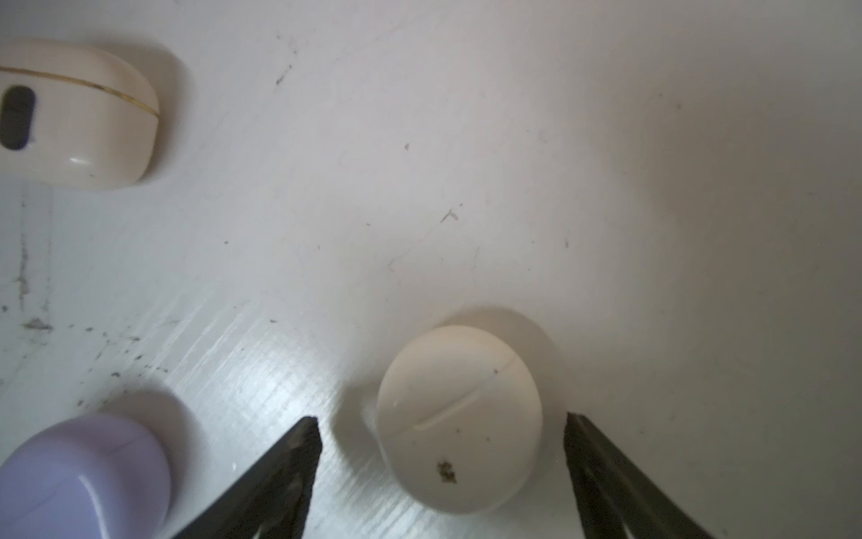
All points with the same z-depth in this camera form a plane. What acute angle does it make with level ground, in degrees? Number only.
4
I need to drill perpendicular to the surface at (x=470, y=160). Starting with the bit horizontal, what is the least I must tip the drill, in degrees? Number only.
90
